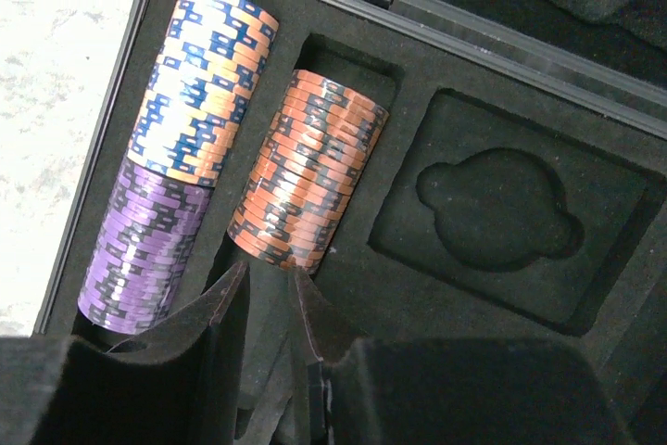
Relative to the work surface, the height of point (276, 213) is seven centimetres.
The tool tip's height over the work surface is seven centimetres.
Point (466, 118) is four centimetres above the work surface.
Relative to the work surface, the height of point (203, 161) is six centimetres.
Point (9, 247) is zero centimetres above the work surface.
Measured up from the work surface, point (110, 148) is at five centimetres.
